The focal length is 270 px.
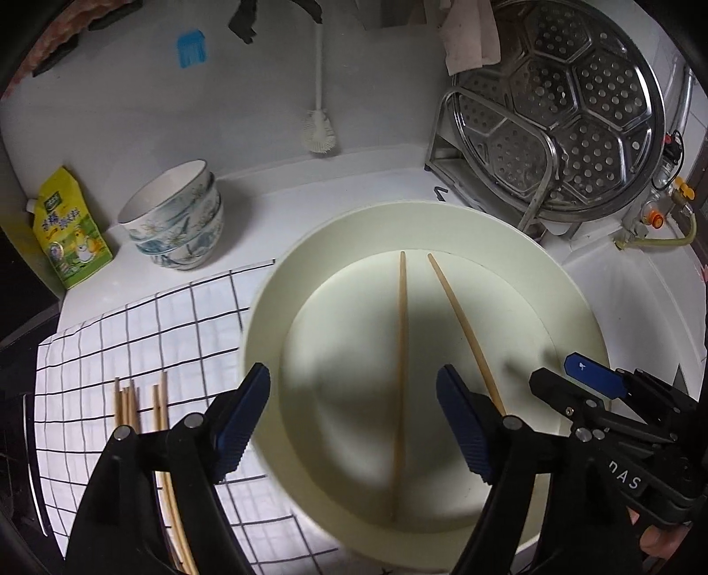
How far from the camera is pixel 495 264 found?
257mm

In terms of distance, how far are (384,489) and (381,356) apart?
10.4 cm

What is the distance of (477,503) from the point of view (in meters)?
0.143

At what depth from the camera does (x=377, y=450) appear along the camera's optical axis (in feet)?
0.556

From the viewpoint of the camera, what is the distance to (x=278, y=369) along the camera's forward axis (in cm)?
19.7

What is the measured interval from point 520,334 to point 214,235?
1.087ft

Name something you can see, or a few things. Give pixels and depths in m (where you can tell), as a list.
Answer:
- perforated steamer plate [562, 111]
- cream basin [575, 305]: 0.191 m
- checked cloth [146, 336]: 0.223 m
- white brush [319, 128]: 0.305 m
- yellow pouch [71, 230]

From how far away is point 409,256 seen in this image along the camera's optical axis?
268mm

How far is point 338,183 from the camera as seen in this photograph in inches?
15.04

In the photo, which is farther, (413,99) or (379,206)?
(413,99)

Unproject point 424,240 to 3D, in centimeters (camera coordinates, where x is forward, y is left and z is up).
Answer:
(26.4, -7.2, 5.7)

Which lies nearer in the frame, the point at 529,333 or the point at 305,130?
the point at 529,333

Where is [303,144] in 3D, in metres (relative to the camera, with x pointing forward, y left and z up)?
(0.330, 0.069, 0.211)

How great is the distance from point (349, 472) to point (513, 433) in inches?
5.36

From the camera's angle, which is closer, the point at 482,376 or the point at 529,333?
the point at 482,376

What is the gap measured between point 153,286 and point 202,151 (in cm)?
18.4

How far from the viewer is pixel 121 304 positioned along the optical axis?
25.0 cm

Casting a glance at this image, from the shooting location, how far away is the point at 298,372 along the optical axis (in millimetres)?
200
